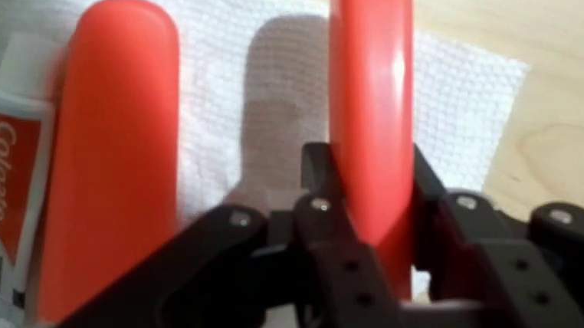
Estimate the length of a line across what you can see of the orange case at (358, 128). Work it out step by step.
Physical span ≈ 2.2 cm
Edges: (329, 129), (412, 128)
Span in pixels = sqrt((412 - 329)^2 + (129 - 128)^2) = 83 px
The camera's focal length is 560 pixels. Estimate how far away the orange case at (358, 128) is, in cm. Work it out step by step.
Distance from the camera = focal length * physical span / span in pixels = 560 * 2.2 / 83 = 14.8 cm
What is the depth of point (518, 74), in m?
0.22
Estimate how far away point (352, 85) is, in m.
0.14
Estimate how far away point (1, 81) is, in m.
0.18
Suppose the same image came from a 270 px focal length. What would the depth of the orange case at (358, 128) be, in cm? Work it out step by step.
Distance from the camera = focal length * physical span / span in pixels = 270 * 2.2 / 83 = 7.2 cm
